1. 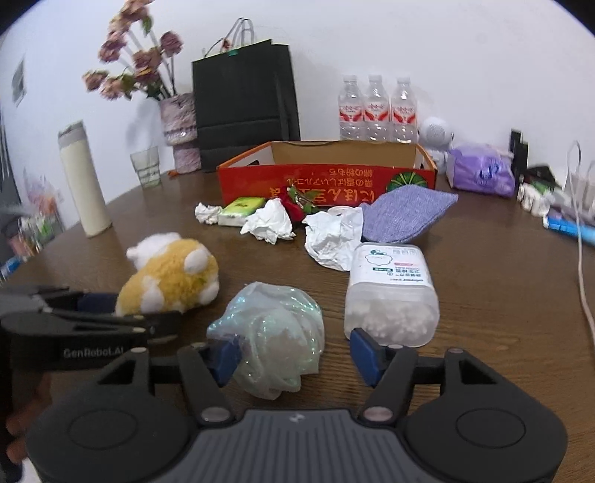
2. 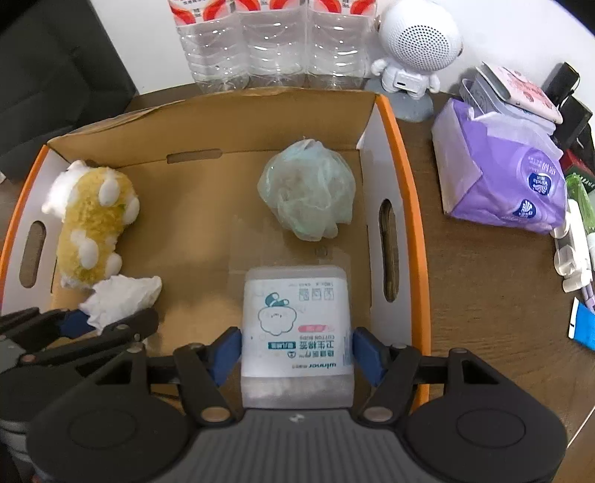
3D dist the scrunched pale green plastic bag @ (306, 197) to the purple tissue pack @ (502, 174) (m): 0.159
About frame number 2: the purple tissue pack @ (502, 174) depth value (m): 0.165
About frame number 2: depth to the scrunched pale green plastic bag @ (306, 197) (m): 0.158
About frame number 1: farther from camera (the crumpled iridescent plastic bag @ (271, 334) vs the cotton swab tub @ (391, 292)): cotton swab tub
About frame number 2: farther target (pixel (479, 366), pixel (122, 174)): pixel (122, 174)
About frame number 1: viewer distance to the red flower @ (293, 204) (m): 0.334
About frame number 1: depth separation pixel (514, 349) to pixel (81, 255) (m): 0.208
